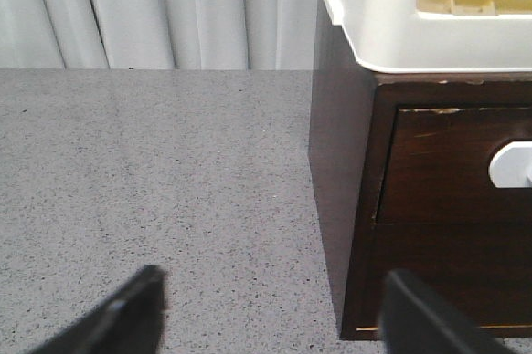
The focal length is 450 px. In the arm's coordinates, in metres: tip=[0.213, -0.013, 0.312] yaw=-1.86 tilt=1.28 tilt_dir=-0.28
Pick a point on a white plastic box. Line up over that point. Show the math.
White plastic box: at (421, 25)
Where the gripper would land: below the picture
Error right in the picture ≈ 0.069 m
Error up in the picture ≈ 0.136 m
Picture right, in the arm's axes = (cos(yaw), sin(yaw)) = (cos(-1.86), sin(-1.86)) = (-0.285, -0.958)
Picture up, in the arm's axes = (-sin(yaw), cos(yaw)) = (0.958, -0.285)
Move = error right * picture right + error up * picture up = 0.069 * (-0.285, -0.958) + 0.136 * (0.958, -0.285) = (0.111, -0.105) m
Goal = tip + move = (0.213, -0.013) + (0.111, -0.105) = (0.324, -0.118) m
Length of the move = sqrt(0.111^2 + (-0.105)^2) = 0.153 m
Lined up before the move (within 0.02 m)? 0.153 >= 0.02, so no
